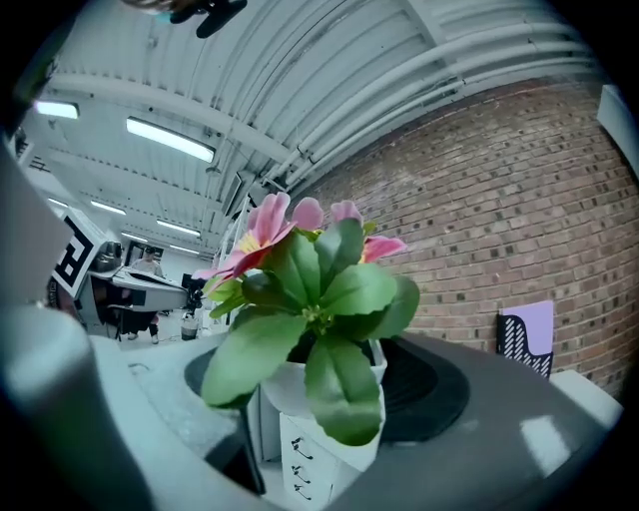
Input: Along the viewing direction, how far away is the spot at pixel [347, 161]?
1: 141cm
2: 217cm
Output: 1
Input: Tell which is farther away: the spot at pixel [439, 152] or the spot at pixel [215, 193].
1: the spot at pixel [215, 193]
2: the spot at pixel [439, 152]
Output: 1
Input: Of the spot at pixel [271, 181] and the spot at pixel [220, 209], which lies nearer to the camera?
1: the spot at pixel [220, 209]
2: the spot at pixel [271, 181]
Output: 2
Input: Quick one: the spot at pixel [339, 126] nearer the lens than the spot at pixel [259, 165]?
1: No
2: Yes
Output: 2
